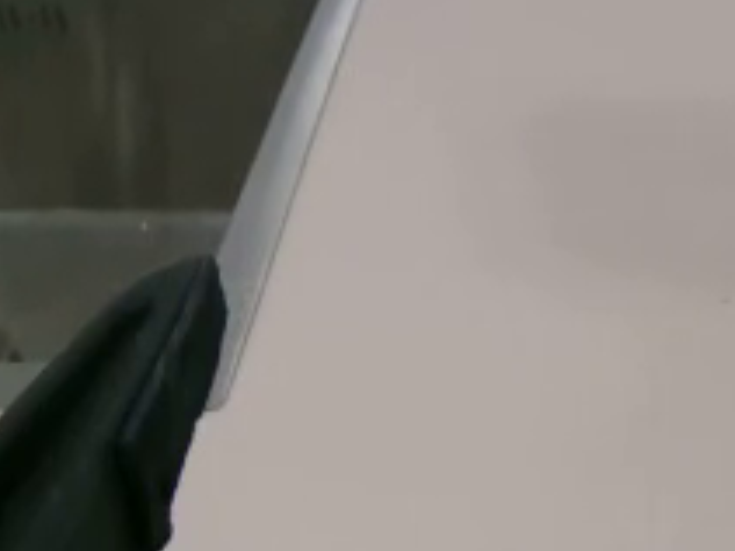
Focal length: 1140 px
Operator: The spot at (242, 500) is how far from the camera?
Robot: 36.8 cm
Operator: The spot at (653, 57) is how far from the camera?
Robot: 55.9 cm
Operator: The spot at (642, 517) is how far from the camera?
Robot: 33.7 cm
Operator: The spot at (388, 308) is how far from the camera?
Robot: 43.4 cm
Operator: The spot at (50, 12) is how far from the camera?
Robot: 73.5 cm
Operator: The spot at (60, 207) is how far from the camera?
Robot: 79.7 cm
